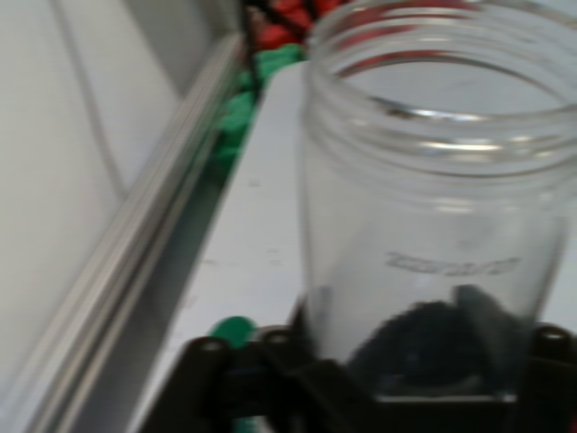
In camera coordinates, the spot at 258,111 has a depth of 81 cm.
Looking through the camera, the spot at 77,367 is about 59 cm away.
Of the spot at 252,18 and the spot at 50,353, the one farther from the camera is the spot at 252,18.
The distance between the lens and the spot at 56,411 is 55 cm.
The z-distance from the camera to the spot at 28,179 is 67 cm.
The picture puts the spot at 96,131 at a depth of 78 cm.
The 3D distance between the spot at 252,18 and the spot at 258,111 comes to 44 cm.
